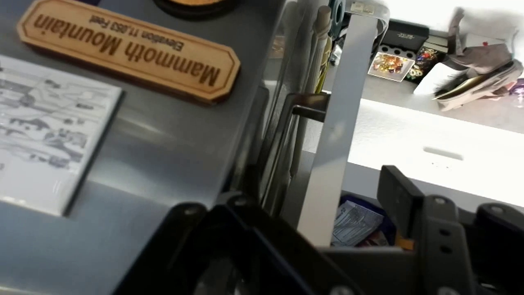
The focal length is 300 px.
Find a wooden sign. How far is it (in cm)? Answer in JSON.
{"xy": [131, 51], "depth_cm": 15.1}
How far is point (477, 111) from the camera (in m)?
0.91
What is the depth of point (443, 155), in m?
0.88
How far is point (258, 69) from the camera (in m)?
0.16
